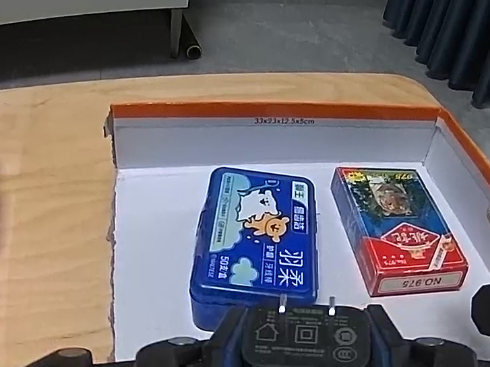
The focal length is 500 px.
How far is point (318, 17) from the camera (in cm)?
157.2
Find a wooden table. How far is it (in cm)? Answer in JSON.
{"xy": [40, 149], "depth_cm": 31.8}
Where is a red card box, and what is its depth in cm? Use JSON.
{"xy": [397, 229], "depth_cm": 28.6}
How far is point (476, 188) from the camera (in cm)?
31.4
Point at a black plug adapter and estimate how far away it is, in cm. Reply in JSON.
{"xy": [306, 364], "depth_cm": 12.4}
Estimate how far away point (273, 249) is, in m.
0.24
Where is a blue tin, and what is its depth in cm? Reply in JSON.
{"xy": [259, 246], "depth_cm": 24.0}
